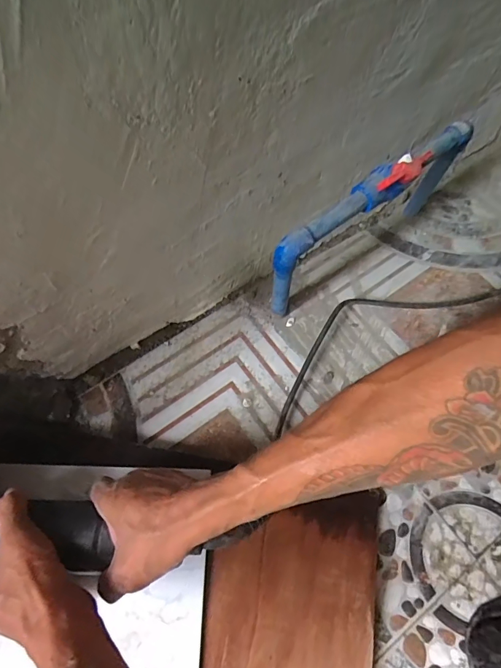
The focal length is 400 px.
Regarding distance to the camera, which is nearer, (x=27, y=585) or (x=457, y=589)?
(x=27, y=585)

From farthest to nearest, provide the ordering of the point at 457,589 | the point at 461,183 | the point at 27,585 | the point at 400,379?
1. the point at 461,183
2. the point at 457,589
3. the point at 27,585
4. the point at 400,379

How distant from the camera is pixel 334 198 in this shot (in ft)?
1.754

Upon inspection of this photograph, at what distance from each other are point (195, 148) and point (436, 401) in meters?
0.257

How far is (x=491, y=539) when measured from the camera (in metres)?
0.423

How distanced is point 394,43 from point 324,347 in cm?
32.1

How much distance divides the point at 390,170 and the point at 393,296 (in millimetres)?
189

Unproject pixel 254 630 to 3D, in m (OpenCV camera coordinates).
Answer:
(0.004, 0.273, 0.372)

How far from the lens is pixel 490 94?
551 millimetres

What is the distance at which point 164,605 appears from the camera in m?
0.373

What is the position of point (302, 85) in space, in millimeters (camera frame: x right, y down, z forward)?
(43, -208, 338)

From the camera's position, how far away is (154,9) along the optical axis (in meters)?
0.229

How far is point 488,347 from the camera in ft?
0.716

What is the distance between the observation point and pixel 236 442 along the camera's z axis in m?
0.466

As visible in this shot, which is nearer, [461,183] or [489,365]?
[489,365]

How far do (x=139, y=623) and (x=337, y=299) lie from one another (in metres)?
0.416

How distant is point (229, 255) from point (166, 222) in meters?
0.123

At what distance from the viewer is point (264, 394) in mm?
490

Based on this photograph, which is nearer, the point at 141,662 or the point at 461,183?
the point at 141,662

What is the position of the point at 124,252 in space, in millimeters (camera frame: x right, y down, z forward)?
(-115, -74, 368)

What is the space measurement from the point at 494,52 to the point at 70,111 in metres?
0.501

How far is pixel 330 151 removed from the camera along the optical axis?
437 mm

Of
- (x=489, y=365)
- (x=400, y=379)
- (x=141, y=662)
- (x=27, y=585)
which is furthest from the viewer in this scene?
(x=141, y=662)
